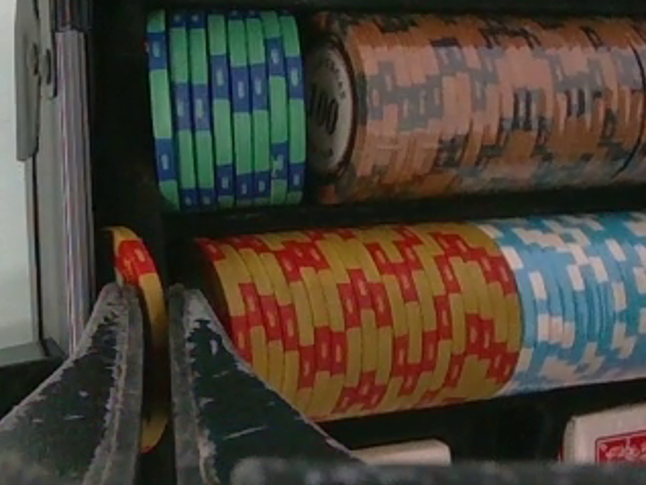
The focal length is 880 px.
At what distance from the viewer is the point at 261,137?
16.2 centimetres

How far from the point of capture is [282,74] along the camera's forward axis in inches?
6.38

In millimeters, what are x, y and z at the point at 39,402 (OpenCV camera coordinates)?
(-30, 17, 91)

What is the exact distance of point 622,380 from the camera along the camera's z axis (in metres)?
0.216

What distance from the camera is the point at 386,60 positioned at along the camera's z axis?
0.172 metres

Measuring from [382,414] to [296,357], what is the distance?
0.041 m

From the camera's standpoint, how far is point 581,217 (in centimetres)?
21.4

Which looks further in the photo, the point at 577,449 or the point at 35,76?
the point at 577,449

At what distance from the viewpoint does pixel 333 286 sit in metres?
0.172

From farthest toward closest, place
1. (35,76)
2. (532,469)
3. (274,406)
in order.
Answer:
(35,76), (274,406), (532,469)

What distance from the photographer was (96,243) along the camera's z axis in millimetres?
148

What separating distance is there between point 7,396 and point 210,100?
2.47 inches

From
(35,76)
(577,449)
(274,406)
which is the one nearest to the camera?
(274,406)

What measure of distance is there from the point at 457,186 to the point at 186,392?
10.7 centimetres

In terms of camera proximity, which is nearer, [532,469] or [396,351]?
[532,469]

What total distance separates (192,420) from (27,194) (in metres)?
0.101

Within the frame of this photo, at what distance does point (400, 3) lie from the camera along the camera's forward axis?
0.609 feet

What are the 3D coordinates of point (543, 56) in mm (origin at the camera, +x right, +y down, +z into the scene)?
(44, -39, 190)

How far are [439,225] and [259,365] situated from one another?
0.057 meters

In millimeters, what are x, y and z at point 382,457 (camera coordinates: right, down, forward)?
(12, 47, 201)

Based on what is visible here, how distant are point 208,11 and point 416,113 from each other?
0.146 ft

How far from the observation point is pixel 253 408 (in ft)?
0.304

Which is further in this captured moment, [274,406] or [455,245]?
[455,245]
